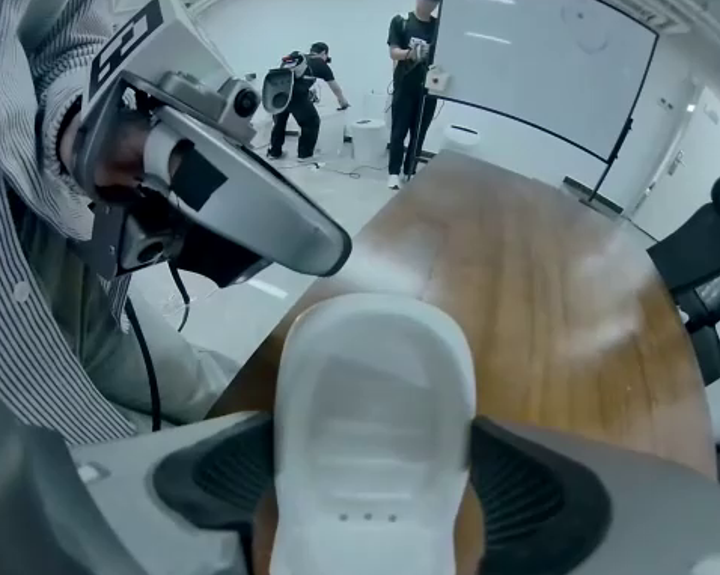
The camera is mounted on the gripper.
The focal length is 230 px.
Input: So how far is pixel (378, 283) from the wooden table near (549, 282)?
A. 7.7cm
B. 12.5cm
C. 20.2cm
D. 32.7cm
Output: C
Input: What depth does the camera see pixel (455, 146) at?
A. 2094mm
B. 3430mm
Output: A
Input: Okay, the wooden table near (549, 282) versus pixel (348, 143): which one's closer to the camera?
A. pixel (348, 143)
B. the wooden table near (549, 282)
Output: B
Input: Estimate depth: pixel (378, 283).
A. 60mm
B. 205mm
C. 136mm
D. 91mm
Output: B
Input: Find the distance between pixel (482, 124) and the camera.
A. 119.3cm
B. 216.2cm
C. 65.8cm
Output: B
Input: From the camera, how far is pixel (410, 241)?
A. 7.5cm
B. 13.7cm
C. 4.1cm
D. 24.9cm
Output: D
